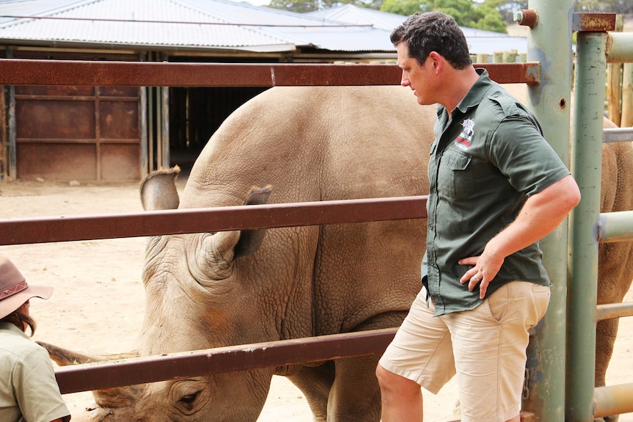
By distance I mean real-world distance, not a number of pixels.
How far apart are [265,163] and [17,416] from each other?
1.94 metres

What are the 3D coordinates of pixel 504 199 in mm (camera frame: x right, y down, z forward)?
(561, -33, 2285)

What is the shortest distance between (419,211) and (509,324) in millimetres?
731

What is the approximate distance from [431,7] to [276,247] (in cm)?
4759

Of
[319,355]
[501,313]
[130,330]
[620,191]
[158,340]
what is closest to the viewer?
[501,313]

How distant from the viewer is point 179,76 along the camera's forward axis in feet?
8.38

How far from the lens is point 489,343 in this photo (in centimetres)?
230

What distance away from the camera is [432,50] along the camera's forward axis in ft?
7.54

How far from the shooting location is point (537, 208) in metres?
2.13

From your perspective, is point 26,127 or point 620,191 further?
point 26,127

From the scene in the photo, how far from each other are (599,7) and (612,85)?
7.67 metres

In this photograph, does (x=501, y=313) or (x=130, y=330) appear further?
(x=130, y=330)

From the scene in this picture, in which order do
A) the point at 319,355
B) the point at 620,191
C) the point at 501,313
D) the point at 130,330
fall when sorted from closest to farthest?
the point at 501,313 → the point at 319,355 → the point at 620,191 → the point at 130,330

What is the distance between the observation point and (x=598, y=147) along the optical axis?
114 inches

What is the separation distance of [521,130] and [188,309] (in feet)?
6.31

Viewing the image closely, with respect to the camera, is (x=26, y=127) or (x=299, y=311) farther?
(x=26, y=127)

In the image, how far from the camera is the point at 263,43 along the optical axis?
16734mm

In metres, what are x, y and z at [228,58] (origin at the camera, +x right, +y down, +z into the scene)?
(-2.17, -3.78, 18.95)

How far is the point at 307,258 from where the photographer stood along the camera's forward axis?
3.90 metres

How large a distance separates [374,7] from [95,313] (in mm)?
53876

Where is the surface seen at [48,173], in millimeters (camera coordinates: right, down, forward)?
(-5660, -790, 16172)

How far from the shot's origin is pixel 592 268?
296cm

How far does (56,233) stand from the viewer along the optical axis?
2424 mm
